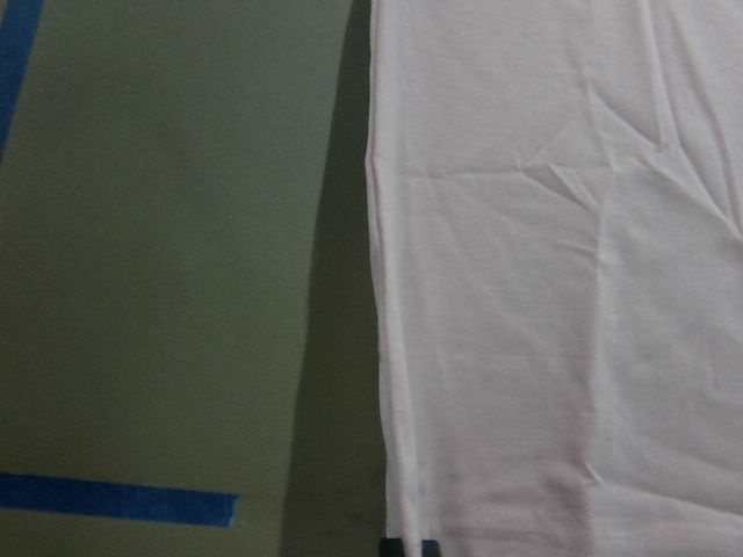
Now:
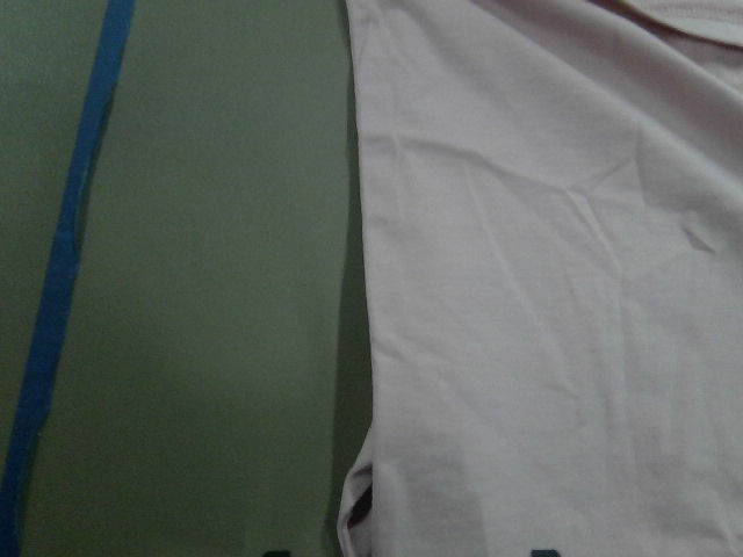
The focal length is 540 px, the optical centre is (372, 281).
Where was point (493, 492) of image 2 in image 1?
[480, 27]
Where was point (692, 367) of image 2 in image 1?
out of view
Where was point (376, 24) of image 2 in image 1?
out of view
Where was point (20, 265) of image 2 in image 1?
out of view
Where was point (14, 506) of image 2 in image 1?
out of view
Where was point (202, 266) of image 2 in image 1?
out of view
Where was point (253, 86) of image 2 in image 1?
out of view
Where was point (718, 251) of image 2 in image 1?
out of view
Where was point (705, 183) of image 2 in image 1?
out of view
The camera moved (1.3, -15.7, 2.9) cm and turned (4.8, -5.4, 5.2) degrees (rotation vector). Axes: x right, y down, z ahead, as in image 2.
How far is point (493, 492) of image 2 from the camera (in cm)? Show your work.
Same point in image 1: (480, 27)
Lens distortion: small
Without the rotation = (480, 27) rotated by (-4.8, 5.4, -5.2) degrees = (508, 65)
Parallax in y = 65 - 492 = -427 px
Pixels from centre = 65 - 281 = -216 px
Depth = (focal length * move down - pixels from centre * move ahead) / parallax = (540 * (-15.7) - (-216) * 2.9) / (-427) = (-8478 - (-626.4)) / (-427) = -7851.6 / (-427) = 18.4 cm
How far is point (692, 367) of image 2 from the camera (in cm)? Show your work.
Same point in image 1: out of view, so can't triangulate
Depth ≈ 19.9 cm
